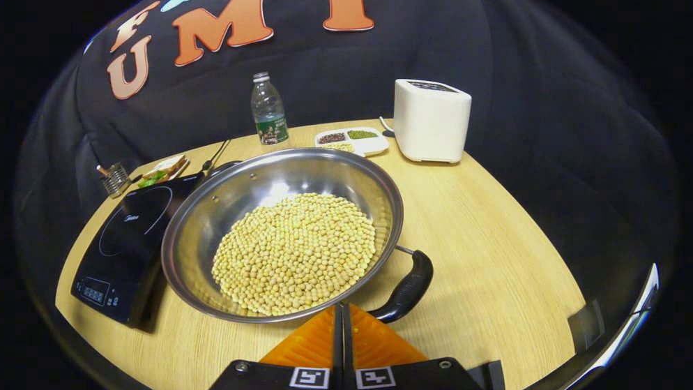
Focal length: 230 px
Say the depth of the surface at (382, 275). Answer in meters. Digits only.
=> 0.219
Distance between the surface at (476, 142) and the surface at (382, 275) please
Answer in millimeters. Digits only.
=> 799
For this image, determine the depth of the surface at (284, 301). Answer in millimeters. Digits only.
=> 181
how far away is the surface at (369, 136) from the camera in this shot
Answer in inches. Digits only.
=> 19.7
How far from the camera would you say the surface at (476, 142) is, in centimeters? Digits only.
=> 76.1
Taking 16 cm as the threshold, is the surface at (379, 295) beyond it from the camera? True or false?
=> True.
